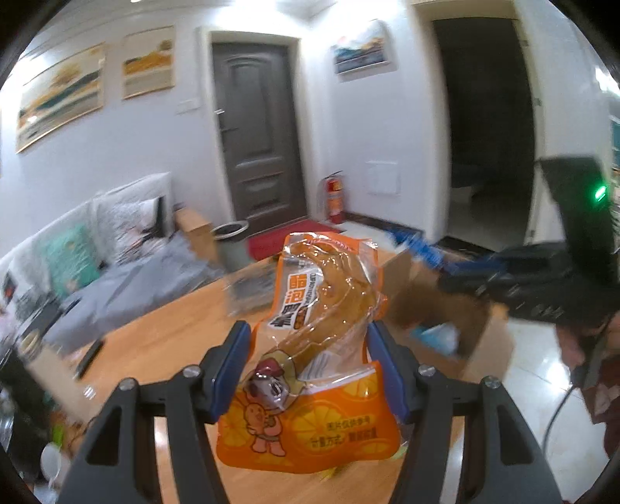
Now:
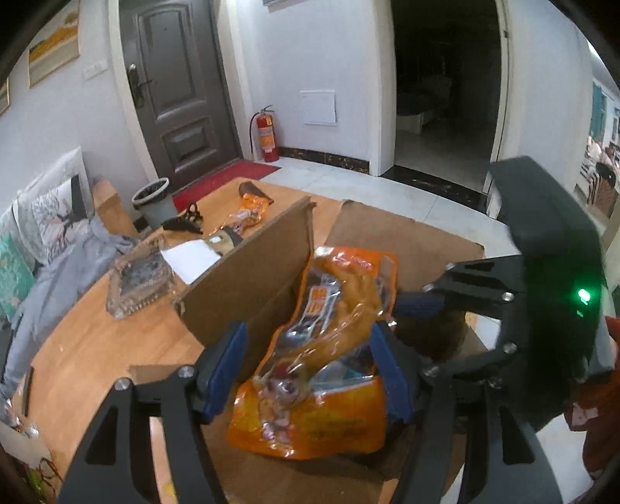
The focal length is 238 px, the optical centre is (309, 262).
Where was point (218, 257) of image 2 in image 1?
hidden
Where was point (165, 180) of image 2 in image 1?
[243, 223]
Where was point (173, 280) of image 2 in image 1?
hidden
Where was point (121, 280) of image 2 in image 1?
[234, 289]
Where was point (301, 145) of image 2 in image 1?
[364, 211]
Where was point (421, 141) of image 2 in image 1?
[471, 213]
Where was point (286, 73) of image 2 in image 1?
[355, 142]
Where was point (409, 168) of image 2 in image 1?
[459, 239]
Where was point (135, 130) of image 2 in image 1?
[219, 172]
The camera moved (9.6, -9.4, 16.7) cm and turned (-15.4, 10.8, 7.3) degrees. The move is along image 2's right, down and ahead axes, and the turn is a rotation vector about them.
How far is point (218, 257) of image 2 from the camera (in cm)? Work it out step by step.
In image 1: hidden, so can't triangulate
Estimated depth: about 31.9 cm
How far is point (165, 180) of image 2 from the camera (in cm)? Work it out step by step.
In image 1: (243, 223)
Lens distortion: too large to triangulate
Estimated depth: about 131.5 cm
